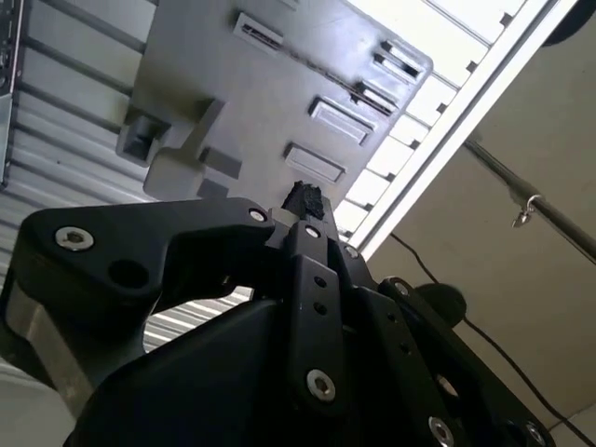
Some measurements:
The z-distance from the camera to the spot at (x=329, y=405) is 6.0cm.
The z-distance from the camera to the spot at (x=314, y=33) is 29.1cm.
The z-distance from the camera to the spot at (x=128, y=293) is 6.5cm.
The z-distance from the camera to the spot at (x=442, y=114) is 33.8cm.
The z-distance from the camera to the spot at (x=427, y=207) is 131.4cm.
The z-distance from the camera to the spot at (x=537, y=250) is 144.6cm.
